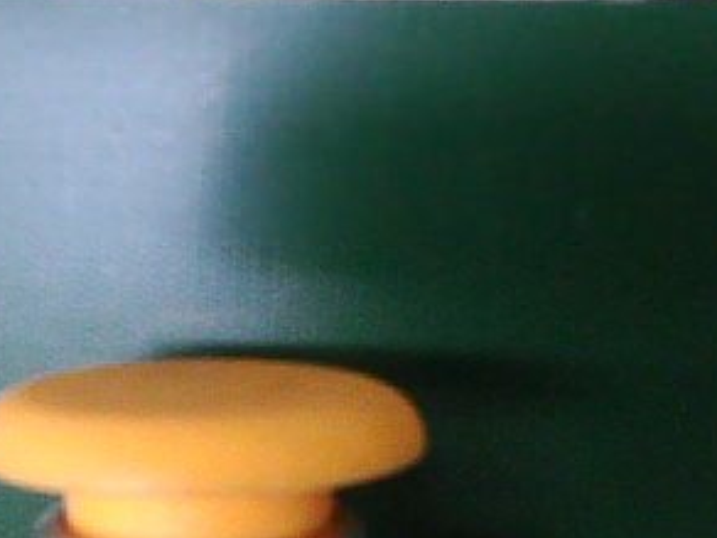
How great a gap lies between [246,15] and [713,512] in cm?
7.5

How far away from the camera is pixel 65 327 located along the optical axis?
0.138 metres

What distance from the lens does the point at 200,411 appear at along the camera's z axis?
0.095 m

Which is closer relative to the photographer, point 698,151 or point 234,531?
point 234,531

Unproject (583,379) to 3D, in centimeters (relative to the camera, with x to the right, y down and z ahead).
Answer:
(2.4, 1.2, 13.7)

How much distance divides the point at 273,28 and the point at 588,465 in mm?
60

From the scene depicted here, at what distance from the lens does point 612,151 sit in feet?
0.448

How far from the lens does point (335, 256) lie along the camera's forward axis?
0.451 ft

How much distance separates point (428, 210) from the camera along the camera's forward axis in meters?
0.137

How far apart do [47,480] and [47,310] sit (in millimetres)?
50

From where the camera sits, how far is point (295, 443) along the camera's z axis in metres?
0.093

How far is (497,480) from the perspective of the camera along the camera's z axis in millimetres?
138

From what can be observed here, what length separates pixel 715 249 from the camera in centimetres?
13.7

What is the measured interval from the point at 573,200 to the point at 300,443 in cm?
5.6

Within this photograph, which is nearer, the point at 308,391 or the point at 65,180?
the point at 308,391

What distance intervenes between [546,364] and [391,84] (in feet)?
0.116

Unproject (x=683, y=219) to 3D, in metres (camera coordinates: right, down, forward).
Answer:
(0.034, -0.005, 0.137)

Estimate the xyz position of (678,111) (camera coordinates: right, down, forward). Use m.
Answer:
(0.034, -0.017, 0.136)

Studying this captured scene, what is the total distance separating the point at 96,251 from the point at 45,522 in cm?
4.5

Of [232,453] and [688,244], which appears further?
[688,244]

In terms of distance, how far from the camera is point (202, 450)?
0.294ft
